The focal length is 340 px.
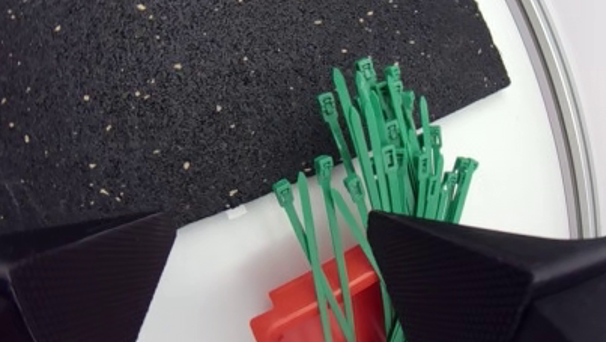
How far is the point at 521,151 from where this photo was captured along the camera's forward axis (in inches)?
13.28

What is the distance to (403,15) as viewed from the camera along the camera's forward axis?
0.916 ft

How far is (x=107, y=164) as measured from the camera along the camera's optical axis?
8.40 inches

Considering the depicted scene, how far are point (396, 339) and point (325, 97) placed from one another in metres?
0.183

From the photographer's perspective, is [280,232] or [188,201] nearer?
[188,201]

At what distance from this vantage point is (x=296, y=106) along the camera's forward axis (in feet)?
0.824

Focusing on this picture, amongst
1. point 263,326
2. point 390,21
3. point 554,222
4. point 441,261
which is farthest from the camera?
point 554,222

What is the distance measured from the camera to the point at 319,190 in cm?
26.3

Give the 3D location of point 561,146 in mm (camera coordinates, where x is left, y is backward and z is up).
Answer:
(-344, -358, 19)

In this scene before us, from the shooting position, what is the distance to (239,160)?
24.0cm

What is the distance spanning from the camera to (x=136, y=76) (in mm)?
218

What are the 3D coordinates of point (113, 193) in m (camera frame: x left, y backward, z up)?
(0.132, -0.215, -0.019)

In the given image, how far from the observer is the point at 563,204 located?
36.8cm

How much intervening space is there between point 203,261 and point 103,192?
9.0 centimetres

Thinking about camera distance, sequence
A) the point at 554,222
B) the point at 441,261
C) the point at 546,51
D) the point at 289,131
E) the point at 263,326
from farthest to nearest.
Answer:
1. the point at 554,222
2. the point at 546,51
3. the point at 289,131
4. the point at 263,326
5. the point at 441,261

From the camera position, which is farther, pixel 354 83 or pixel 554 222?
pixel 554 222

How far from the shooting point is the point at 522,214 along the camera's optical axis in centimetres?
33.8

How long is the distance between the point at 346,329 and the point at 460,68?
9.90 inches

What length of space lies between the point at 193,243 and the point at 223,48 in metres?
0.146

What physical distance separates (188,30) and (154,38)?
0.027m

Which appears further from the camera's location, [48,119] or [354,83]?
[354,83]

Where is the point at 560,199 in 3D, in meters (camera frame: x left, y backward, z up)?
(-0.347, -0.365, -0.051)

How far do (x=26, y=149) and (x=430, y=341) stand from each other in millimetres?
271
